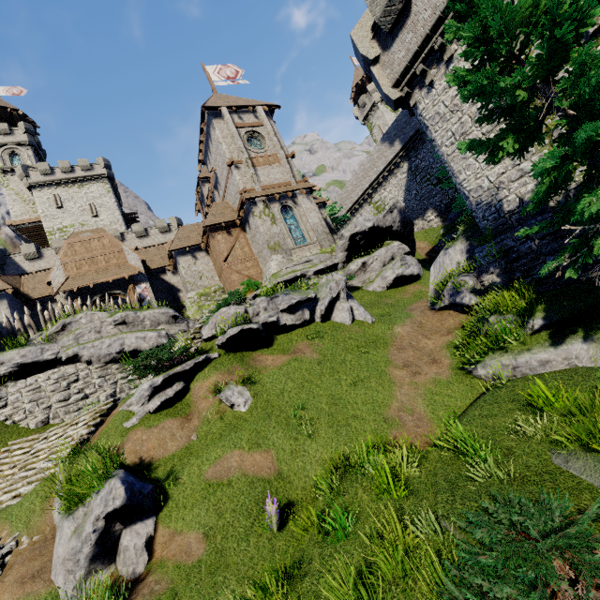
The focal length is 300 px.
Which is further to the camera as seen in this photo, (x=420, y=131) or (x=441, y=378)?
(x=420, y=131)

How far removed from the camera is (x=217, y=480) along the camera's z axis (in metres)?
7.85

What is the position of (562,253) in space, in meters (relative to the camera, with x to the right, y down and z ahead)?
(6.02, -1.06, 6.86)

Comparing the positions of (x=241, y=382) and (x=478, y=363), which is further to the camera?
(x=241, y=382)

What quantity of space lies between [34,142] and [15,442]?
55.6 metres

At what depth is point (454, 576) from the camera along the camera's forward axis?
4.14m

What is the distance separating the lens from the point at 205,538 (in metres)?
6.67

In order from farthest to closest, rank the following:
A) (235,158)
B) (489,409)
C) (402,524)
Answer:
(235,158), (489,409), (402,524)

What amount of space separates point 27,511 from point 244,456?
5607mm

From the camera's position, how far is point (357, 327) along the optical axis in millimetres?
14070

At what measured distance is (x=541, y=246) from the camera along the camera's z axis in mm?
10336

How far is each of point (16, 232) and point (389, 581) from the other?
59.2 m

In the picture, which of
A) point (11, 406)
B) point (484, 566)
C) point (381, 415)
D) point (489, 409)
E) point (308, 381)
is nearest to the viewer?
point (484, 566)

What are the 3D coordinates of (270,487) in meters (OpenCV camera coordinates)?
(-0.76, 4.87, 7.77)

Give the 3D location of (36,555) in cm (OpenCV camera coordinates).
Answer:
(-594, 575, 676)

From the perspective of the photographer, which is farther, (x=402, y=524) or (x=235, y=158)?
(x=235, y=158)

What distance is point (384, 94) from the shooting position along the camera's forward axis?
13.7 meters

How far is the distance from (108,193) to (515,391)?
183ft

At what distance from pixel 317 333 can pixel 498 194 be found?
9.13 metres

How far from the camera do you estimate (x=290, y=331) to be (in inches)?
559

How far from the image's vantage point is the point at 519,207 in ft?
36.4

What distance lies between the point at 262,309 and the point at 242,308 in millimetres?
1066

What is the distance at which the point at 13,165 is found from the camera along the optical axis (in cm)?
4494
